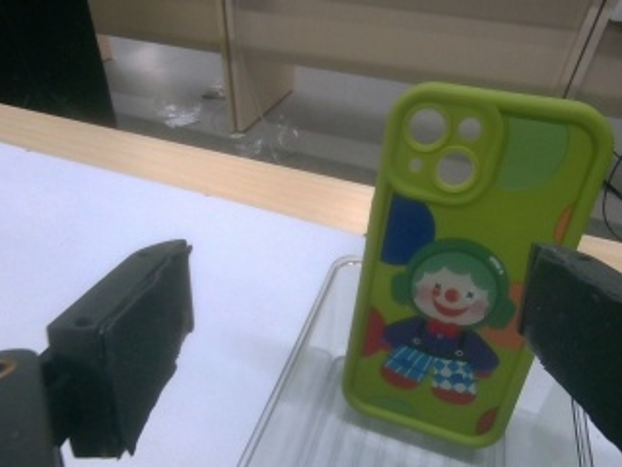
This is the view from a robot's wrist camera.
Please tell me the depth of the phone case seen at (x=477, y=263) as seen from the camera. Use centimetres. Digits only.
16.3
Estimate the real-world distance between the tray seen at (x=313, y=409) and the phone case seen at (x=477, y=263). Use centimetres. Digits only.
11.3
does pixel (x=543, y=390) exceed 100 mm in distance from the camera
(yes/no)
Yes
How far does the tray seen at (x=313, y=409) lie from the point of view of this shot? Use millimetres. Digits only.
215
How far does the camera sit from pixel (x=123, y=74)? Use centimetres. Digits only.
233.0
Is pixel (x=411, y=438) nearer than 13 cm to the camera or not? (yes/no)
No
